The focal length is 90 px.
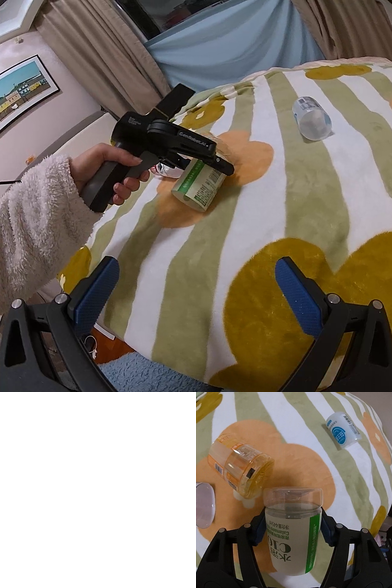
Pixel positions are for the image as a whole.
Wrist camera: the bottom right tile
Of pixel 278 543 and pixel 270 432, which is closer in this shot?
pixel 278 543

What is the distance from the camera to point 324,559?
126 mm

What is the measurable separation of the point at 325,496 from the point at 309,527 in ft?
0.26

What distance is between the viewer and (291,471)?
13.4cm

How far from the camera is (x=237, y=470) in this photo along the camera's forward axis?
72 millimetres

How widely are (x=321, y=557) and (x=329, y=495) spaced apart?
0.11m

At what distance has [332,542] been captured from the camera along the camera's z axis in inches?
2.61

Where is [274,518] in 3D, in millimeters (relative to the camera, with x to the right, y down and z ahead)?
(-17, 25, 77)

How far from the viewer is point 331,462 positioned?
156 millimetres

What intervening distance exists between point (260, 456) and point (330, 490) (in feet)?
0.38

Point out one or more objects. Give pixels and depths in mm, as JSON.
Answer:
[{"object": "striped flower blanket", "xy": [308, 442], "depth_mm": 150}, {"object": "green-and-white label", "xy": [293, 542], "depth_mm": 73}]

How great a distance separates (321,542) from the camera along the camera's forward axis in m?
0.13

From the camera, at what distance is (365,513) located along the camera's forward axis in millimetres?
158

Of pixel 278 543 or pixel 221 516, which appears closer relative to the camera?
pixel 278 543

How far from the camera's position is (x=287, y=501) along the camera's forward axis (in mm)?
78

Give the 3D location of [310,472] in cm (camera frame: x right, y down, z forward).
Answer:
(2.6, -2.6, 14.1)
